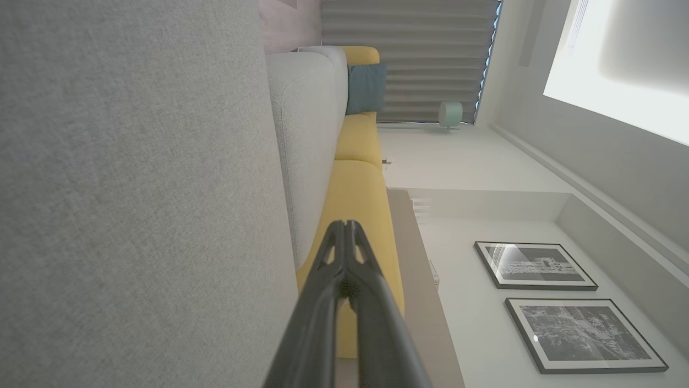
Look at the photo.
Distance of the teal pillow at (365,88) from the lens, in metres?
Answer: The teal pillow at (365,88) sits about 2.680 metres away.
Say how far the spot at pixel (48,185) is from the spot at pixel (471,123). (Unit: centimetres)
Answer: About 427.4 centimetres, straight-line.
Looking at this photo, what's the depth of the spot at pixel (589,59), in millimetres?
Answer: It's roughly 2234 millimetres from the lens.
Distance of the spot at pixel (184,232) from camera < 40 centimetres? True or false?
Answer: True.
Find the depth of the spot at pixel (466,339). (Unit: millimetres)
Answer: Somewhere near 1311 millimetres.
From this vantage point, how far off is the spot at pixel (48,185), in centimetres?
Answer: 10.5 centimetres, roughly.
